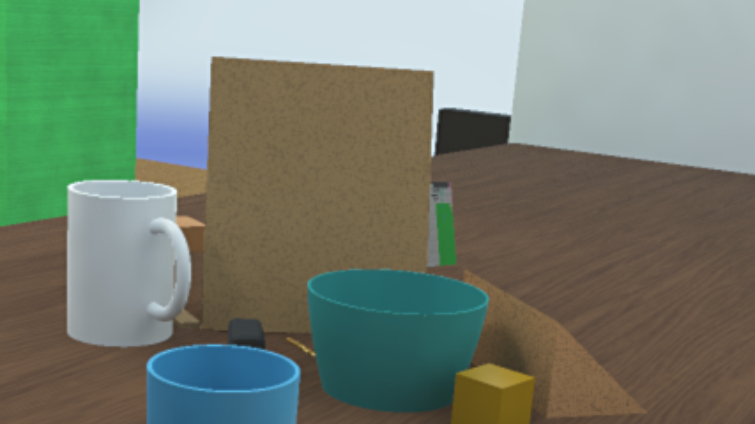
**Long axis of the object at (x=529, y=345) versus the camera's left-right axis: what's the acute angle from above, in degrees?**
Around 70 deg

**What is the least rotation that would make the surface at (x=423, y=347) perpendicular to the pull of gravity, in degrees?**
Around 80 deg

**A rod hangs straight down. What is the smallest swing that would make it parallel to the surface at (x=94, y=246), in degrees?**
Around 0 deg

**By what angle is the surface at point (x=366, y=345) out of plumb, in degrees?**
Around 11 deg

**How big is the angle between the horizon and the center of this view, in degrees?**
Around 10 deg

